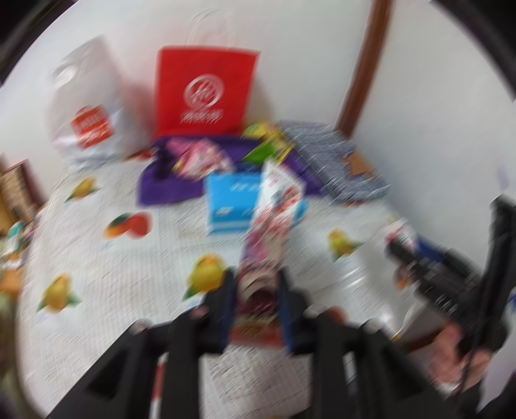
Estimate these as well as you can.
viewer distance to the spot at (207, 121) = 0.446 metres
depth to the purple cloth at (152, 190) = 0.308 metres
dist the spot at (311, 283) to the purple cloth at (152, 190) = 0.301 metres
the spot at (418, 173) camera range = 0.469 metres
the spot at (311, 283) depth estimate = 0.276 metres
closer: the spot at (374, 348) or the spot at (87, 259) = the spot at (374, 348)
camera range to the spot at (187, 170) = 0.315 metres
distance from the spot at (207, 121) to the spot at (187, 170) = 0.214 metres
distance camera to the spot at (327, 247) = 0.337 metres
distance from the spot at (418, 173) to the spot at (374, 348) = 0.687 metres
